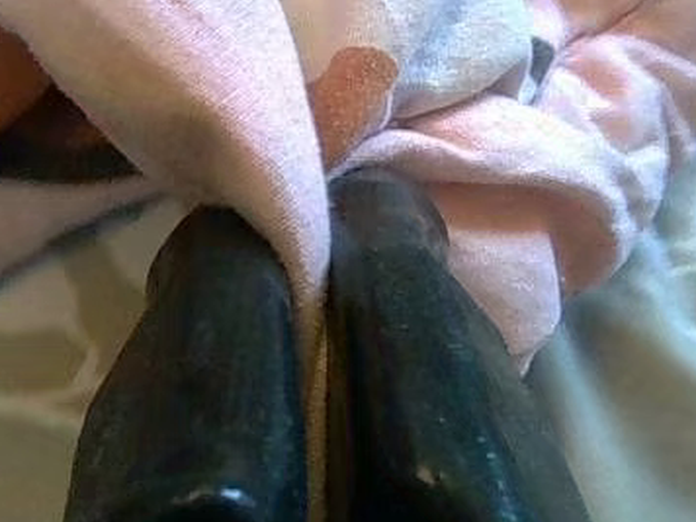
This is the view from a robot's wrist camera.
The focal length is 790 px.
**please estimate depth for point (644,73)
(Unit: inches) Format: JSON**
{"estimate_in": 6.6}

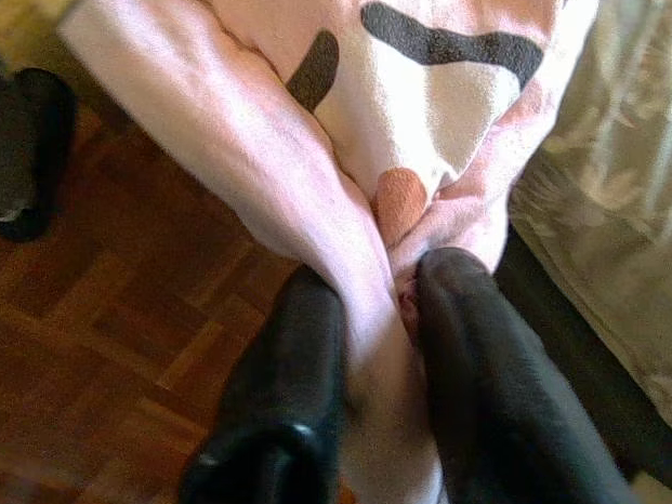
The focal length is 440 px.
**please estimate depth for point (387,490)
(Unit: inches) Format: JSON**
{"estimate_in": 3.1}

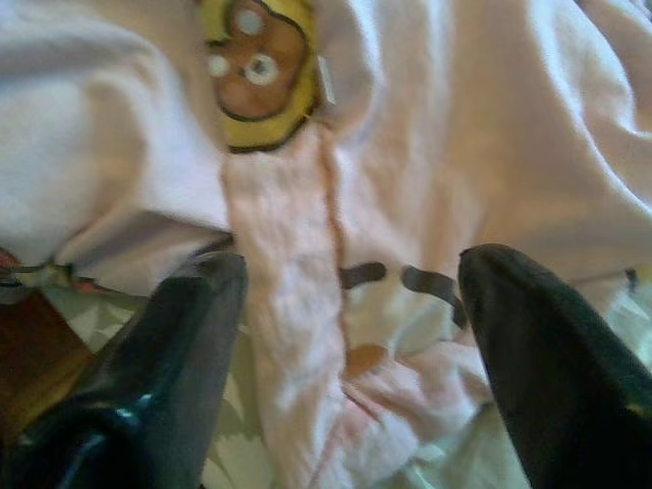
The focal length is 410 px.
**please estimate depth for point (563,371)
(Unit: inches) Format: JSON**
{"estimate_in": 2.6}

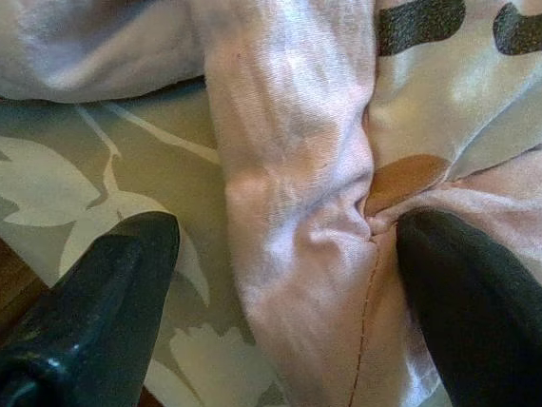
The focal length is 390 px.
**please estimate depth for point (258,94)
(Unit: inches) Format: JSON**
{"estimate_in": 2.9}

